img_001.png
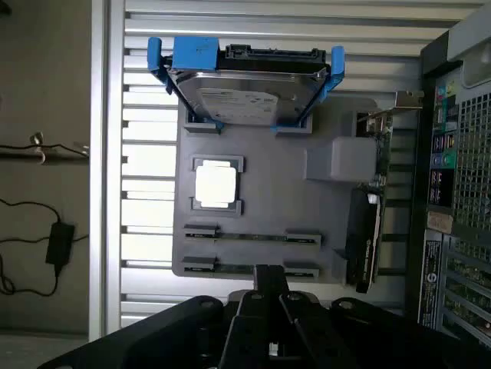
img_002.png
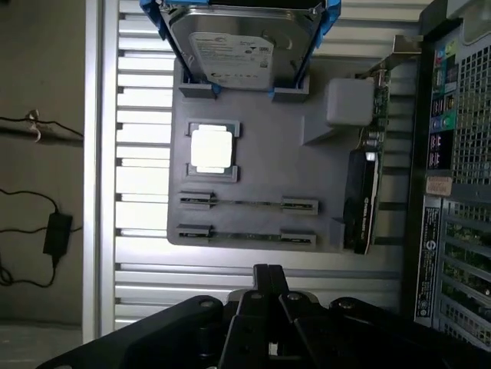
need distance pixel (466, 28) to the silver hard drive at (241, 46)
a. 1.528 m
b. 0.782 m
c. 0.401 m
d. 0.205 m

d

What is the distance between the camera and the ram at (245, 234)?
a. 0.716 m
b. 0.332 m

b

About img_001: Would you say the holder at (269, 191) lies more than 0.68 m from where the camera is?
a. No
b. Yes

a

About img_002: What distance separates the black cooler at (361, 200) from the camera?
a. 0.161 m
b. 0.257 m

b

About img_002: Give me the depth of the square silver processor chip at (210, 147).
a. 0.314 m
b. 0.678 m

a

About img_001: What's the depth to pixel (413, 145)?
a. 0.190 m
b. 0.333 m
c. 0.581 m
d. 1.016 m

b

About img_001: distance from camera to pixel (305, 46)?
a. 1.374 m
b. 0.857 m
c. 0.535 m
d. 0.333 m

d

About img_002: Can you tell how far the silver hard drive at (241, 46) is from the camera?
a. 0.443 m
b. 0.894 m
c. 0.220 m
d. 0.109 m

c

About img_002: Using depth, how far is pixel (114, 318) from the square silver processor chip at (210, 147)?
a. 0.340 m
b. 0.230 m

b

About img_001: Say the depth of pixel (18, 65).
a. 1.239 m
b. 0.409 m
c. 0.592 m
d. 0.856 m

a

